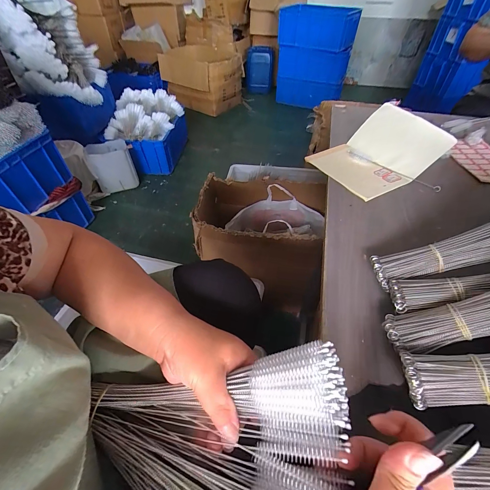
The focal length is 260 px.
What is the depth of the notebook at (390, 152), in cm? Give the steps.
Edge pixels: (305, 159), (456, 139)
Real span ≈ 33.1 cm
Span in the image = sqrt((456 - 305)^2 + (159 - 139)^2) = 152 px
Depth = focal length * real span / span in the image = 260 * 33.1 / 152 = 56.6 cm
